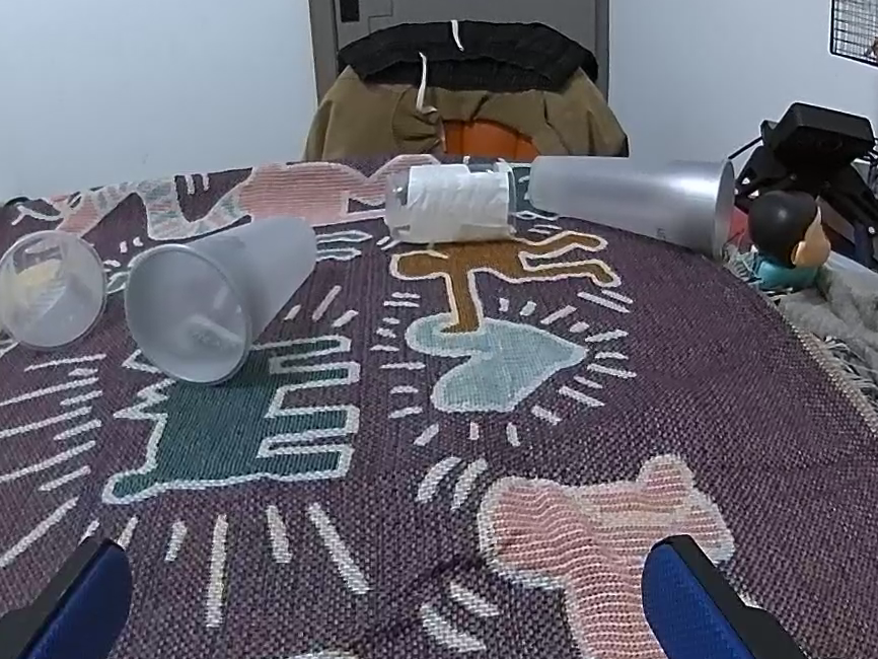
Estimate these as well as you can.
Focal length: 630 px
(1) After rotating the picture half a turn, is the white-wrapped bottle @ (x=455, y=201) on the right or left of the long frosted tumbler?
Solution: right
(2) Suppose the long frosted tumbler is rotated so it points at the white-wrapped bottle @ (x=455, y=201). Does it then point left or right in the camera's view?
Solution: left
